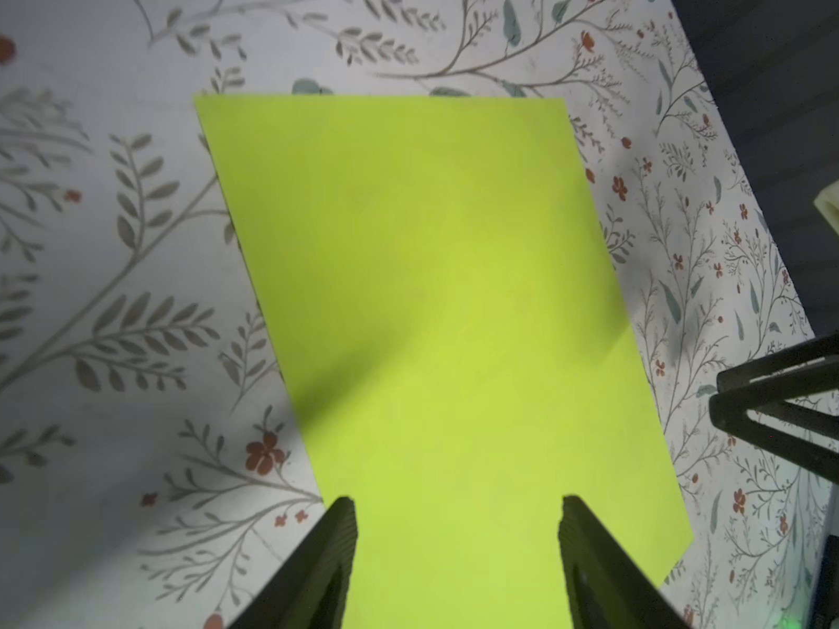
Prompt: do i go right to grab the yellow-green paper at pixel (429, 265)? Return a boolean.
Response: False

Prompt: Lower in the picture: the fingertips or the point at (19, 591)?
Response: The point at (19, 591).

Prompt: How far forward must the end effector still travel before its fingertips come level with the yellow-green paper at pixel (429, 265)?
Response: 10.1 cm.

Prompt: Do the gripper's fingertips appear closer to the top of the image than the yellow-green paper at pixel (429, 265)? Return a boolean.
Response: False.

